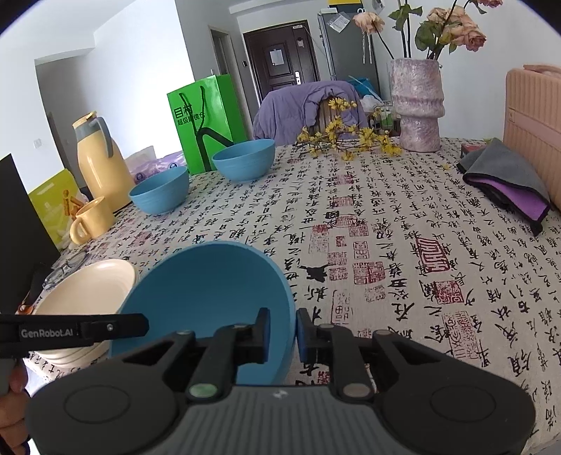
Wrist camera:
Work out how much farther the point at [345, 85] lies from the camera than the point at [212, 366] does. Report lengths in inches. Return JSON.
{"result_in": 39.0}
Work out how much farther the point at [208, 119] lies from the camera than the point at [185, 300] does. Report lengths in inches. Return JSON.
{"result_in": 16.9}
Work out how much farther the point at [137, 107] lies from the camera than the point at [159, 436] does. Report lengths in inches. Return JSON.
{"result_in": 98.5}
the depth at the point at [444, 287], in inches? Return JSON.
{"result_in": 9.1}
